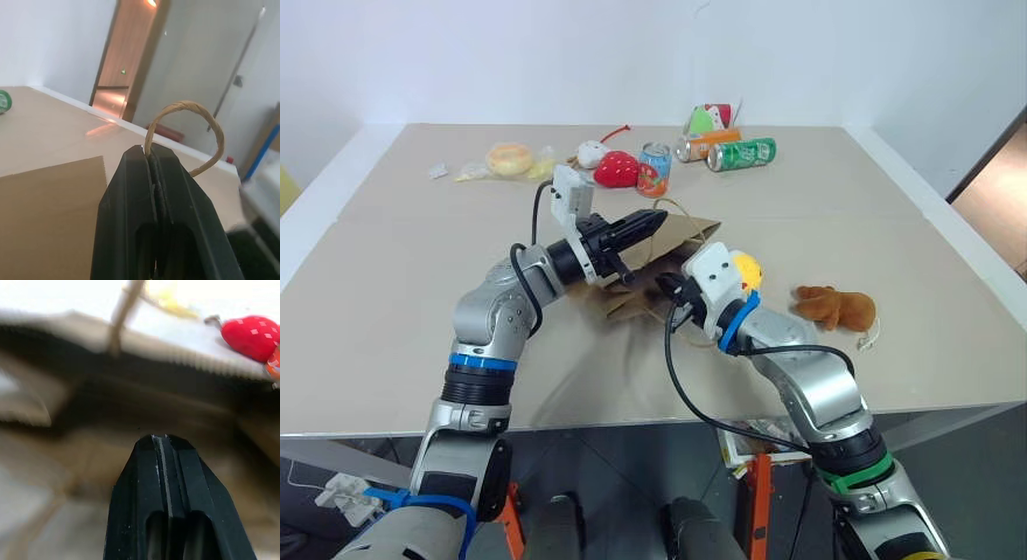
Which is nearer in depth, the surface at <114, 11> or the surface at <75, 111>? Answer in a sentence. Answer: That's the surface at <75, 111>.
What distance is the surface at <46, 50> from the camera at in cm? Tell me briefly. Answer: Close to 84.7 cm.
How far does the camera sit from the surface at <147, 169> in cm? Answer in a sentence. Answer: I'd estimate 7.0 cm.
what is distance between the surface at <45, 88> and the surface at <45, 79>
Give it in cm. Tell me briefly. Answer: roughly 5.2 cm
